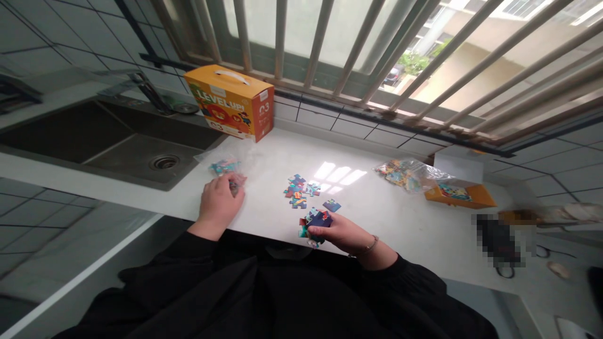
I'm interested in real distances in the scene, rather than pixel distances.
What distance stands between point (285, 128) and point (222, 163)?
0.31 meters

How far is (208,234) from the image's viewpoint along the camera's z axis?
11.69 inches

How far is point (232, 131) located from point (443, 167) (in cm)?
79.9

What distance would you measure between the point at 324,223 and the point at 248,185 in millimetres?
260

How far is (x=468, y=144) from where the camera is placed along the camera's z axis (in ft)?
1.80

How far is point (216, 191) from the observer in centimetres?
34.5

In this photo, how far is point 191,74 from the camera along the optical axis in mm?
391

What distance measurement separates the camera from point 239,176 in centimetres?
40.4

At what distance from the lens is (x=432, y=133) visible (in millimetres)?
534

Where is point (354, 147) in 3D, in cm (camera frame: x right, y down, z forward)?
(20.7, -13.3, 65.1)

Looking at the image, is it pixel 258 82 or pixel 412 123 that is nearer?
pixel 258 82

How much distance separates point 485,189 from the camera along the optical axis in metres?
0.57

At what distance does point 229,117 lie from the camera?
1.554ft

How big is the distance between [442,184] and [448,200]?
0.263 feet

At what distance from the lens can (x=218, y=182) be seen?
0.36m

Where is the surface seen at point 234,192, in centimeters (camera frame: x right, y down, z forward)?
(-20.2, 8.3, 42.5)

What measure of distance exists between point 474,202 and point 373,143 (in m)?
0.46

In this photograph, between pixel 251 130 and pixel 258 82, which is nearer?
pixel 258 82

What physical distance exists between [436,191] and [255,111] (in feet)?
2.27

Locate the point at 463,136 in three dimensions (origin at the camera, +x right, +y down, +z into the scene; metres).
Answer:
(0.536, -0.154, 0.515)
